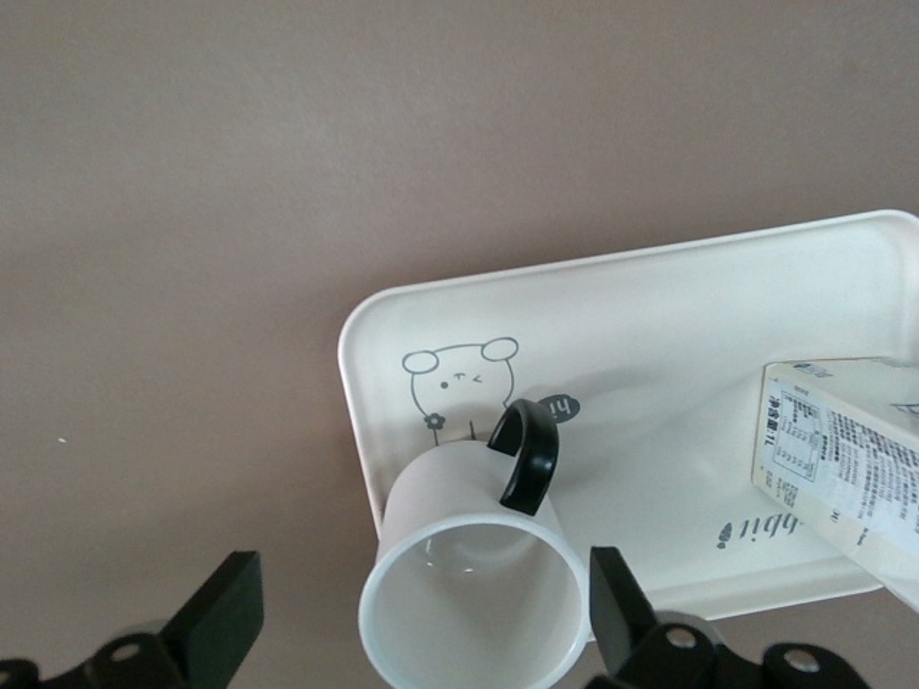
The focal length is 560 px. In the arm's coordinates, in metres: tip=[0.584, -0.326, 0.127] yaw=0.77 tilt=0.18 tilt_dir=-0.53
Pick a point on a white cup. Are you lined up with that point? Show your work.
White cup: at (473, 580)
Going straight down, the gripper lands at: (431, 405)
Offset right in the picture ~ 0.020 m
Offset up in the picture ~ -0.100 m
Picture right, in the arm's axes = (cos(yaw), sin(yaw)) = (cos(0.77), sin(0.77)) = (0.718, 0.696)
Picture up, in the arm's axes = (-sin(yaw), cos(yaw)) = (-0.696, 0.718)
Move = offset right * picture right + offset up * picture up = 0.020 * (0.718, 0.696) + (-0.100) * (-0.696, 0.718) = (0.084, -0.058) m
New position = tip + move = (0.584, -0.326) + (0.084, -0.058) = (0.668, -0.384) m
Length of the move = sqrt(0.084**2 + (-0.058)**2) = 0.102 m
Lined up (within 0.02 m)? 0.102 >= 0.02, so no
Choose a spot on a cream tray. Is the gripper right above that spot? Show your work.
Cream tray: at (648, 309)
Going straight down, the gripper lands at: (431, 405)
Offset right in the picture ~ 0.113 m
Offset up in the picture ~ 0.048 m
Picture right, in the arm's axes = (cos(yaw), sin(yaw)) = (cos(0.77), sin(0.77)) = (0.718, 0.696)
Picture up, in the arm's axes = (-sin(yaw), cos(yaw)) = (-0.696, 0.718)
Move = offset right * picture right + offset up * picture up = 0.113 * (0.718, 0.696) + 0.048 * (-0.696, 0.718) = (0.048, 0.113) m
New position = tip + move = (0.584, -0.326) + (0.048, 0.113) = (0.632, -0.213) m
Length of the move = sqrt(0.048**2 + 0.113**2) = 0.123 m
Lined up (within 0.02 m)? 0.123 >= 0.02, so no
